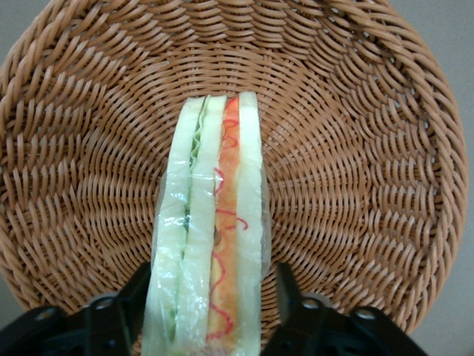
lateral correction for the basket at [355, 147]	right
the basket at [355, 147] vertical alignment error from the gripper's centerline, hand camera (meters; positive means down)	-0.07
finger-to-sandwich at [211, 238] gap (meters)	0.04
